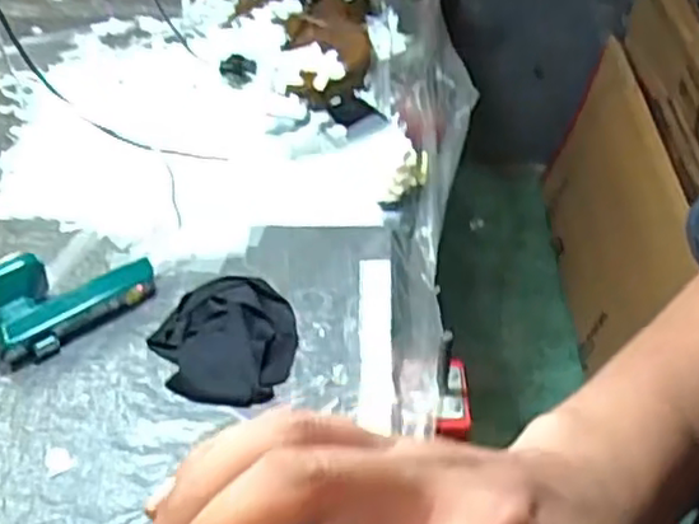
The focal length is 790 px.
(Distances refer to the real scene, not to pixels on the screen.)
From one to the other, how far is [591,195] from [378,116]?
35.57 inches

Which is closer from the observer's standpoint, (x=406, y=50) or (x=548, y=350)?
(x=406, y=50)

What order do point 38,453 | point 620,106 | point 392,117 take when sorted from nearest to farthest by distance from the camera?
point 38,453 < point 392,117 < point 620,106

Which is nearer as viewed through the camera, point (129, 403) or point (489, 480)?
point (489, 480)

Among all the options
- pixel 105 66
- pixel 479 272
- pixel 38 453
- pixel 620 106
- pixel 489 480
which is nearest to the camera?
pixel 489 480

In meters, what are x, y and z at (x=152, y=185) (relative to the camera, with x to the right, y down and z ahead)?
(-0.225, -0.088, 0.902)

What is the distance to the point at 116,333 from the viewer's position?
30.98 inches

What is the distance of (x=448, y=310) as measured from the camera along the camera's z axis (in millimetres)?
1957

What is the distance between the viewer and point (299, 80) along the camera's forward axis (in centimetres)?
102.5

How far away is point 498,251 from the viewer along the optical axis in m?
2.111

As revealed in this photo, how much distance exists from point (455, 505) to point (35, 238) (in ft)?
2.616

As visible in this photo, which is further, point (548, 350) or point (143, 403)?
point (548, 350)

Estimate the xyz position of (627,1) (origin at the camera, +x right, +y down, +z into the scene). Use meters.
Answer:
(0.678, -0.636, 1.907)

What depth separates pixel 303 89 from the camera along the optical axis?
3.354 ft

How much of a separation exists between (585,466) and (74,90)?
3.190ft

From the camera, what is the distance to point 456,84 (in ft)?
3.417

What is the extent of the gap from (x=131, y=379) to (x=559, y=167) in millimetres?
1350

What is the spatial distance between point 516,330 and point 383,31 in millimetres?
988

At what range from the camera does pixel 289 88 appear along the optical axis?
1.014m

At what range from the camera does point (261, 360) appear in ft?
2.421

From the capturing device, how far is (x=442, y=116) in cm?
101.1

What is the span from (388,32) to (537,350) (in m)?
0.947

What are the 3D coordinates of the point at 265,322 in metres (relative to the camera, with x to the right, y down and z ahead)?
(-0.082, 0.059, 0.768)
